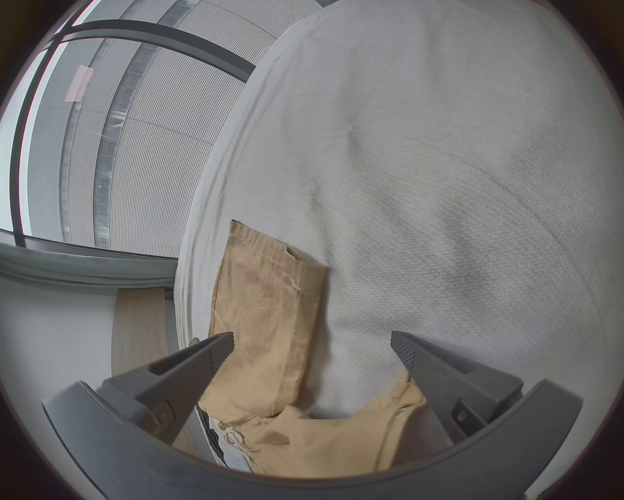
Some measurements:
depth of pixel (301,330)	5 inches
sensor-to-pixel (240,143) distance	13 inches
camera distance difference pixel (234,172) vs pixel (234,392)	4 inches
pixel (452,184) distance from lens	3 inches
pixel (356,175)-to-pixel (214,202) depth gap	11 inches
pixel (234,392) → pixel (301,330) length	9 inches
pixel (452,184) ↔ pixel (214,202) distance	19 inches
